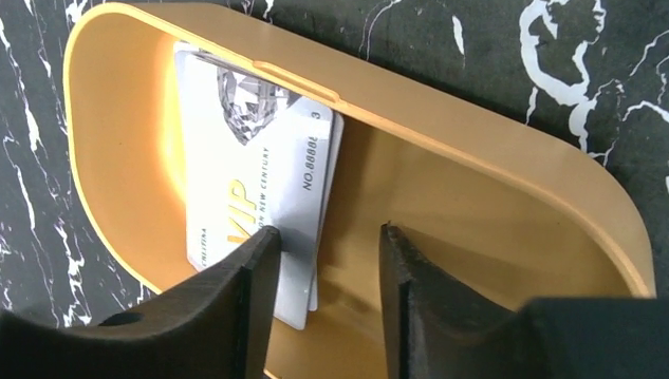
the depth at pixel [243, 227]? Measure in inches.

6.2 inches.

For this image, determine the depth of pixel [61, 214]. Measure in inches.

11.8 inches.

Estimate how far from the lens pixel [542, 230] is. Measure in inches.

5.0 inches.

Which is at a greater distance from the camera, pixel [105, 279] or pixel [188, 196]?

Pixel [105, 279].

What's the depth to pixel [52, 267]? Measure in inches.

13.3 inches.

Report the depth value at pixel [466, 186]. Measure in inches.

5.3 inches.

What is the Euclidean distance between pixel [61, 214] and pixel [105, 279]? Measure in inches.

2.0 inches.

